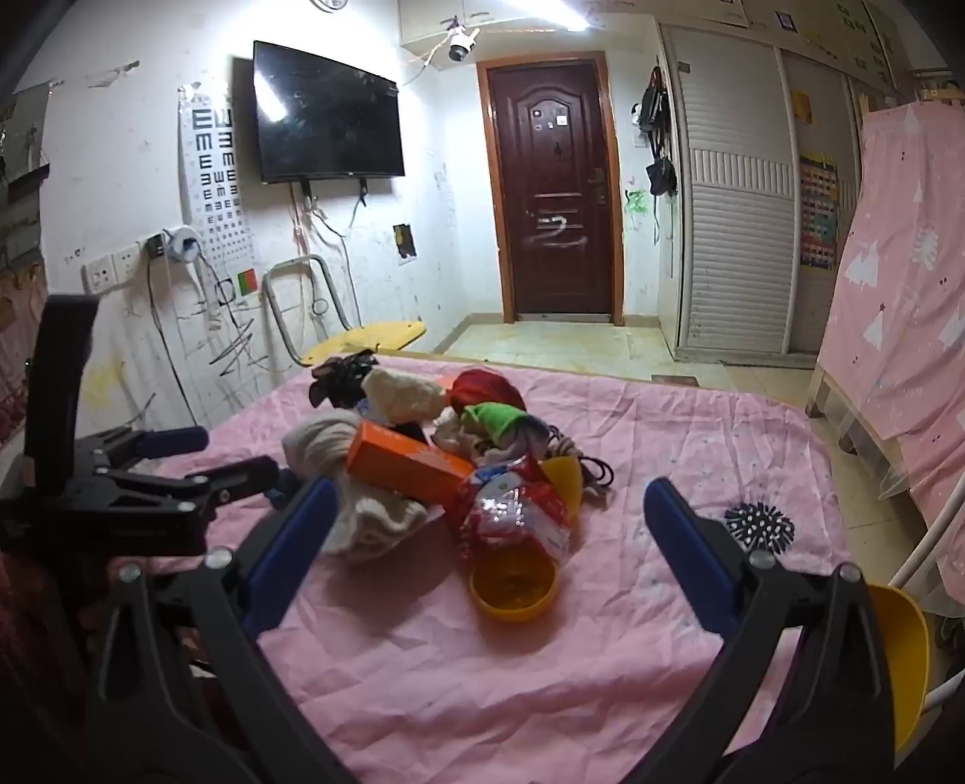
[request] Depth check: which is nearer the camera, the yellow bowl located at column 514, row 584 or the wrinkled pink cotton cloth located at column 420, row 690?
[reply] It's the wrinkled pink cotton cloth.
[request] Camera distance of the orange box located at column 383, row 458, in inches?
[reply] I'd say 7.3 inches.
